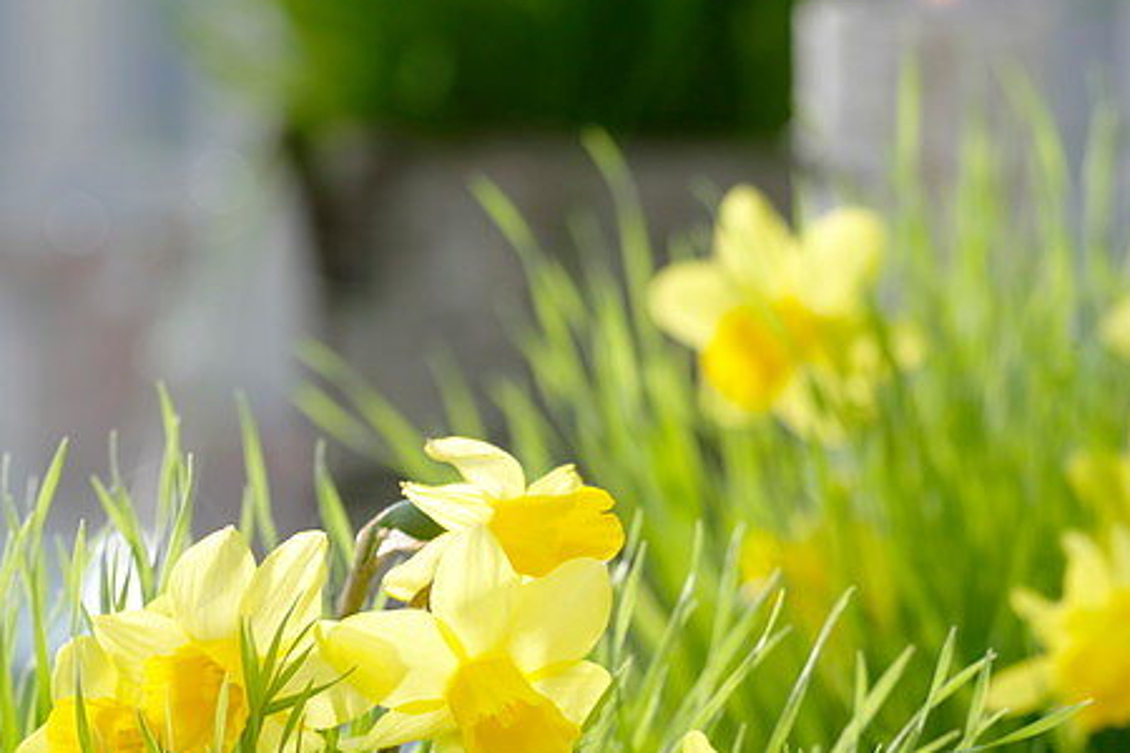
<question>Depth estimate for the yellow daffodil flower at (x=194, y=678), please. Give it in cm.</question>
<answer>81.8cm</answer>
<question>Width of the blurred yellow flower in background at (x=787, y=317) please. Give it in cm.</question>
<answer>4.9cm</answer>
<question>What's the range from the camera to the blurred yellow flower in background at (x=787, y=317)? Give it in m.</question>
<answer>1.091m</answer>
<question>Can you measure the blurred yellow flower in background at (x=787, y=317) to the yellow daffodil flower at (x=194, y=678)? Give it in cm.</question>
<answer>31.0cm</answer>
